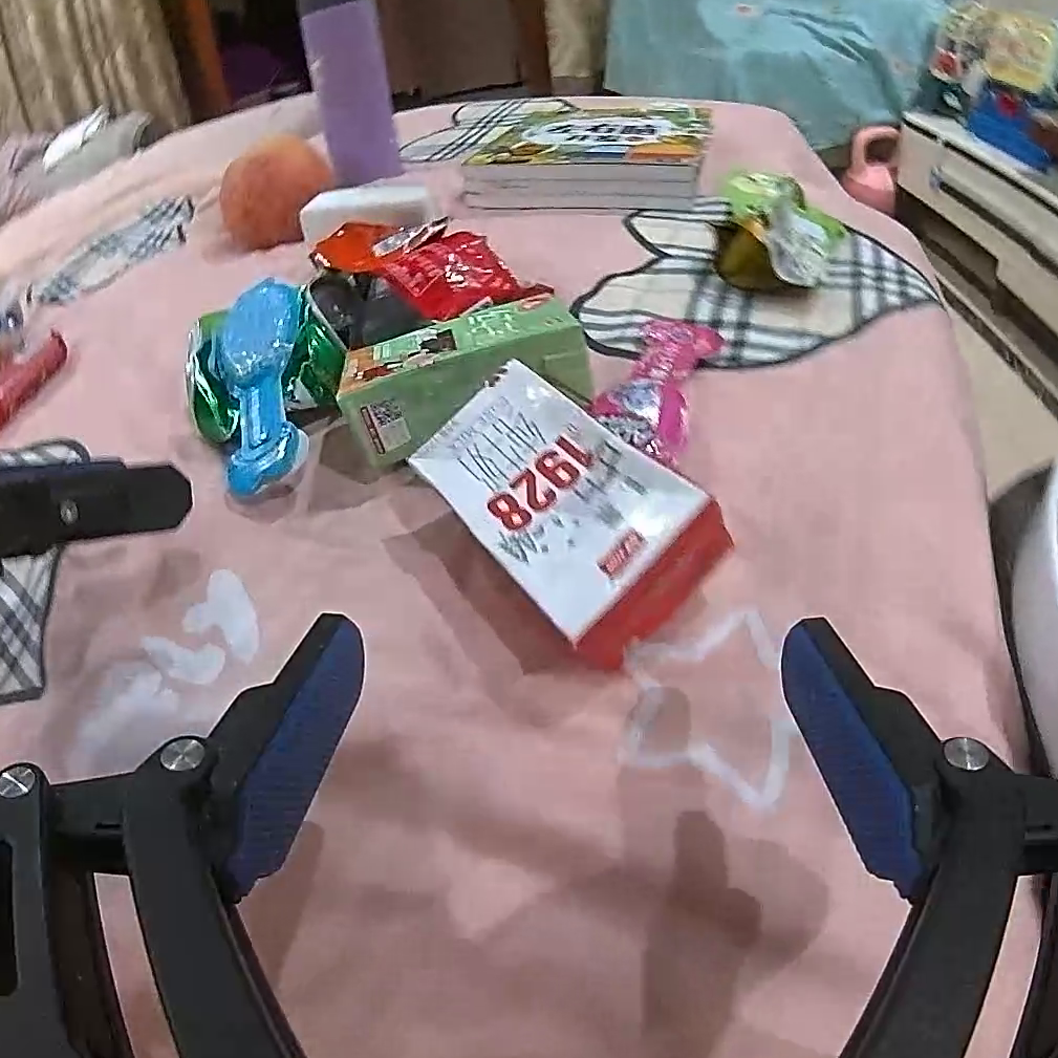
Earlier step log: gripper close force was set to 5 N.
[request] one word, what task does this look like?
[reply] Sorting
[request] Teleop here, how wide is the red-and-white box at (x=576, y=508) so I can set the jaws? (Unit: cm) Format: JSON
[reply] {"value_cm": 4.5}
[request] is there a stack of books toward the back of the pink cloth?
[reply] Yes, a few books are stacked at the back.
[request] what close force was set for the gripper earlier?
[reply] The close force was set to 5 N.
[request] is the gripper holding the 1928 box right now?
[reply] No, the jaws are empty.
